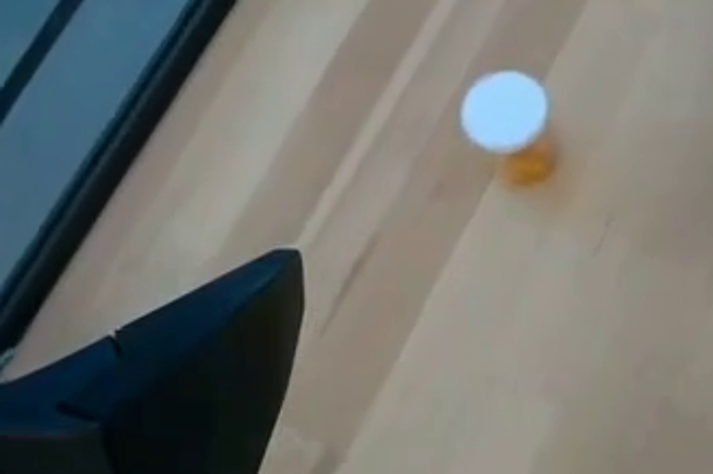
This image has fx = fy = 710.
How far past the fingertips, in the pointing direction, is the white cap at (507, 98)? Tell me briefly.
The white cap at (507, 98) is 26.1 centimetres ahead.
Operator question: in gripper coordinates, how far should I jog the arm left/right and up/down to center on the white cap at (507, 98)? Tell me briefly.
It's 1.2 centimetres right and 3.4 centimetres down.
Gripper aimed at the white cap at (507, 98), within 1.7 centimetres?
no
